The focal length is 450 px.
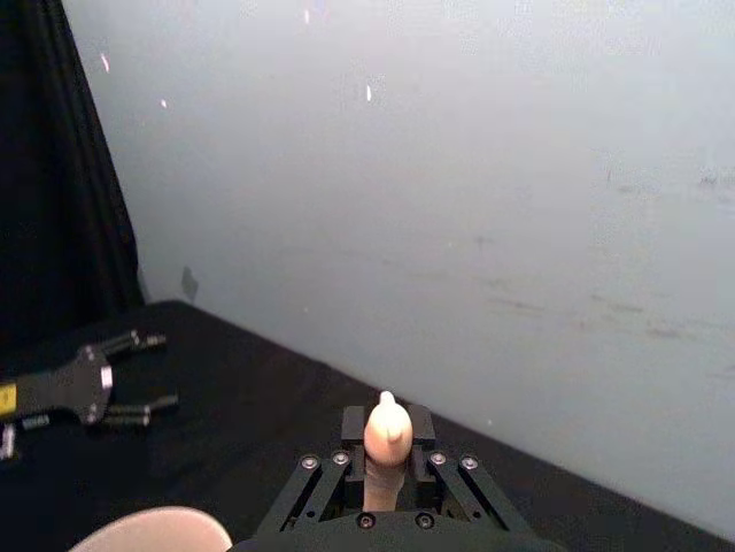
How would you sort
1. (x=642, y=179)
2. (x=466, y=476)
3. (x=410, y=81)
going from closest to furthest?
(x=466, y=476) < (x=642, y=179) < (x=410, y=81)

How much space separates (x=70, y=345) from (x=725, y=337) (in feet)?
2.855

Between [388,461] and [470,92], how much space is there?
0.342m

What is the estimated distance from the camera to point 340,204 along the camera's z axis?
53.6 centimetres

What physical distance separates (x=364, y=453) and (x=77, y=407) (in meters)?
0.338

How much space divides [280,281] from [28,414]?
0.351 m

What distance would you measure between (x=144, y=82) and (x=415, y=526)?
82.9cm

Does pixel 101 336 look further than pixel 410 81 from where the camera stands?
Yes

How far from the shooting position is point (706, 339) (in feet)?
1.096

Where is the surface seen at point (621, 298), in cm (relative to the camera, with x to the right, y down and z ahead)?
(20.8, 1.8, 36.4)

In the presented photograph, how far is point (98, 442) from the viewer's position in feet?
1.703

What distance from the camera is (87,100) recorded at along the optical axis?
0.868 m

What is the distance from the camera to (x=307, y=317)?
0.649 meters

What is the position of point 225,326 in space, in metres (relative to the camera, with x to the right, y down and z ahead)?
(-0.240, 0.085, 0.777)

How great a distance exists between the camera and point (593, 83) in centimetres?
33.0

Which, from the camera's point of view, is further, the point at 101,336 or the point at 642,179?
the point at 101,336

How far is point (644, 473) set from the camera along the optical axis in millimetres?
396

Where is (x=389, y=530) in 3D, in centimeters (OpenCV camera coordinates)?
(0.5, 5.4, 9.5)

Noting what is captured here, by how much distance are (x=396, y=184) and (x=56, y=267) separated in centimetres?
78.0

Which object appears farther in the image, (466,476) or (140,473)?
(140,473)

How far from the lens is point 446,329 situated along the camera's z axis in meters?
0.492

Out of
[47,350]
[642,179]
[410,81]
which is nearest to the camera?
[642,179]

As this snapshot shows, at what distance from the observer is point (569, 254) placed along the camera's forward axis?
1.250 ft
